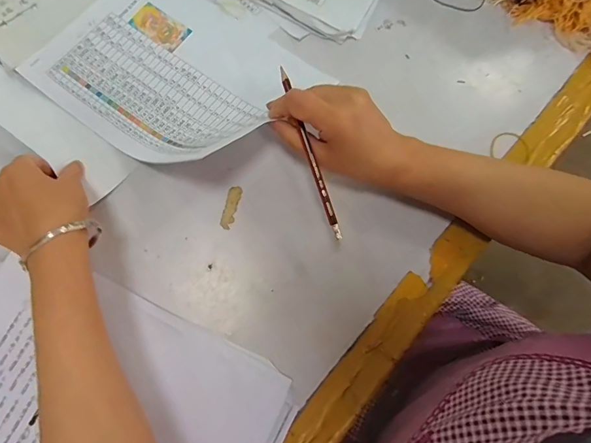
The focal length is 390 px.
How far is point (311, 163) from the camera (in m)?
0.370
